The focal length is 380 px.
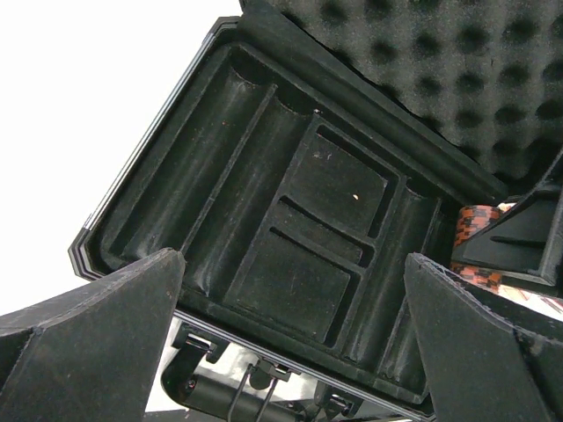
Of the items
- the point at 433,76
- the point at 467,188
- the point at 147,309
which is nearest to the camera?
the point at 147,309

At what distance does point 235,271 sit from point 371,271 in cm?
12.5

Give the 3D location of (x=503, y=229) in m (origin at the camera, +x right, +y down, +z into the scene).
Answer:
(0.163, 0.013, 0.268)

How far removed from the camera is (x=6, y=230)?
0.874ft

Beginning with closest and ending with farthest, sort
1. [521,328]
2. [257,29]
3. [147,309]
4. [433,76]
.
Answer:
[521,328], [147,309], [257,29], [433,76]

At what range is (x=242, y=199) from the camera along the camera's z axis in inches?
12.42

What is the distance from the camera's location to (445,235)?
14.78 inches

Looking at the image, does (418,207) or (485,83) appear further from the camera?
(418,207)

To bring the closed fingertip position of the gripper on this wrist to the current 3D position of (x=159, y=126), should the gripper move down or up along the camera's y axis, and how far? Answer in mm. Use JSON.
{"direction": "up", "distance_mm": 77}

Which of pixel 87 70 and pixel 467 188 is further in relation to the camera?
pixel 467 188

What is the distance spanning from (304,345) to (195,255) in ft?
0.354

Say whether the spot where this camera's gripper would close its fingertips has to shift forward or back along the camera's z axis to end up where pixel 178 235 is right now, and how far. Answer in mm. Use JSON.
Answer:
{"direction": "forward", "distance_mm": 137}

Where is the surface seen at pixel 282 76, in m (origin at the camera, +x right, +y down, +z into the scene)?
(0.002, -0.108, 0.307)

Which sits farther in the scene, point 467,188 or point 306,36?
point 467,188

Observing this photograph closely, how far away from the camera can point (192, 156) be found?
0.982 feet

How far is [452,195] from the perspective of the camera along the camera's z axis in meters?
0.359

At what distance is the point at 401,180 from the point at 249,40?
0.185 meters

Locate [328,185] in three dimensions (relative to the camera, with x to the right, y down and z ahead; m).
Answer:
(0.043, -0.024, 0.347)

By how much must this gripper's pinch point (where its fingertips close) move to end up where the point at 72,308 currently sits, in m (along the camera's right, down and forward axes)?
(-0.052, 0.004, -0.060)

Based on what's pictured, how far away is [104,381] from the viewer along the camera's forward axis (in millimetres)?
96

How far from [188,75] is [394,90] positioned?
17.1 centimetres

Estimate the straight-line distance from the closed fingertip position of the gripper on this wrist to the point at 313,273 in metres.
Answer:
0.188

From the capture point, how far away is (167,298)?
0.450 feet

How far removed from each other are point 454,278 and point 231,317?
193mm

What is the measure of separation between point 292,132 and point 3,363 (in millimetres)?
291

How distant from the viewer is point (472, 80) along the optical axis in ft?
1.013

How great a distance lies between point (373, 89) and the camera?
1.024ft
